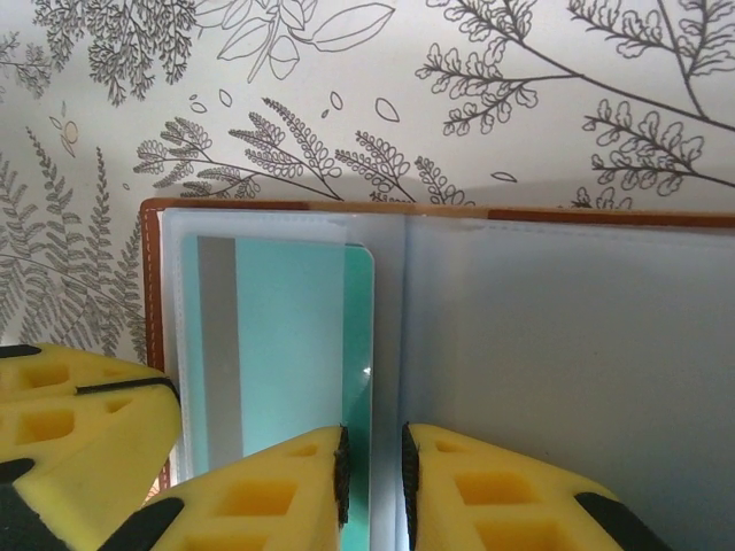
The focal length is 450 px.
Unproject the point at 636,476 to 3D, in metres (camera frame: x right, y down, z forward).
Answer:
(0.044, 0.033, 0.073)

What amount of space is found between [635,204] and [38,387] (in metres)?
0.144

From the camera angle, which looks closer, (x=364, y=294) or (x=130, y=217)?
(x=364, y=294)

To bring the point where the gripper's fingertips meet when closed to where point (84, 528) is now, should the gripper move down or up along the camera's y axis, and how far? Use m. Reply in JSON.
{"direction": "down", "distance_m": 0.019}

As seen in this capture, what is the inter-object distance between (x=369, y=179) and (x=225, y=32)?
0.057m

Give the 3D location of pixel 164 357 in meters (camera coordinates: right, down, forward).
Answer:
(-0.058, 0.023, 0.126)

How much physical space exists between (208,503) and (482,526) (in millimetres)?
37

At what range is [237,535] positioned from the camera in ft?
0.188

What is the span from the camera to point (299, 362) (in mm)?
97

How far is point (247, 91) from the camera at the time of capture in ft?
0.372

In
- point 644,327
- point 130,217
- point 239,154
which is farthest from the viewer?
point 130,217

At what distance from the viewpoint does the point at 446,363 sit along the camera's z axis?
84 millimetres

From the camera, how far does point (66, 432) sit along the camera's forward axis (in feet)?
0.342

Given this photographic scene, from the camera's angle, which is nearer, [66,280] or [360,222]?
[360,222]

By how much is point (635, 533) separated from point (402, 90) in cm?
8.5

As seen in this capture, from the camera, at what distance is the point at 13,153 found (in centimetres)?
17.0

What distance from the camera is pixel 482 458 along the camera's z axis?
0.074 metres

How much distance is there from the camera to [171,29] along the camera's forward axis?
0.404ft

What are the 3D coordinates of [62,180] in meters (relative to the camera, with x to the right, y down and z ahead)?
(-0.109, -0.033, 0.156)

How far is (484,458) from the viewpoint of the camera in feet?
0.241

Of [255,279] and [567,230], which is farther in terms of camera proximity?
[255,279]

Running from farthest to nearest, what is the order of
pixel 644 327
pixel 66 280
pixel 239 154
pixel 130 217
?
1. pixel 66 280
2. pixel 130 217
3. pixel 239 154
4. pixel 644 327

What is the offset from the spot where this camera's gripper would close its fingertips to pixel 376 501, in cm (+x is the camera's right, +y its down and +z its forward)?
(0.0, 1.3, 0.2)

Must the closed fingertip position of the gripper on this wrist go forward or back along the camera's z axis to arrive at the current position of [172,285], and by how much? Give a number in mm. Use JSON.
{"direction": "forward", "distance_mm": 22}

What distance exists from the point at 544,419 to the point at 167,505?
0.197 feet

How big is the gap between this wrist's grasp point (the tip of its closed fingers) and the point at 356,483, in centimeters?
0.9

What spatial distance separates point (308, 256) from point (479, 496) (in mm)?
54
